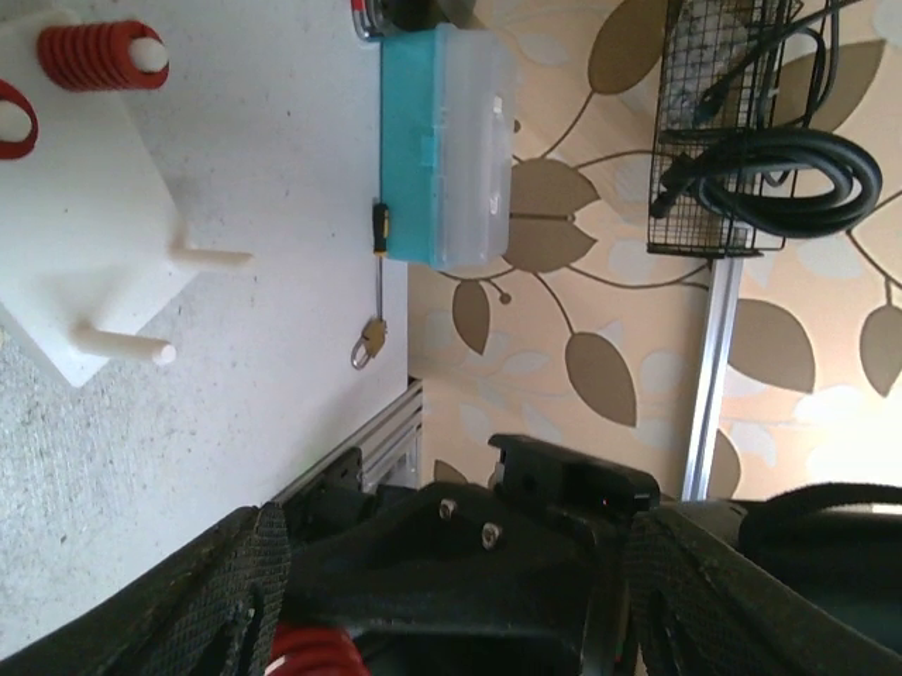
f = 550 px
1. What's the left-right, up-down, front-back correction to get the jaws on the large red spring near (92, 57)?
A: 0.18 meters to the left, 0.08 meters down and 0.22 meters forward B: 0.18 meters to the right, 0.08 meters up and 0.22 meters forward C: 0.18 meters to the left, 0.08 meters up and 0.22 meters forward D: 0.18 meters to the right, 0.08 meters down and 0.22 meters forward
C
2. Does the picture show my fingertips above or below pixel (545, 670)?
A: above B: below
A
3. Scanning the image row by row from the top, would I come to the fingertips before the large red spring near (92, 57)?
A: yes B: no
B
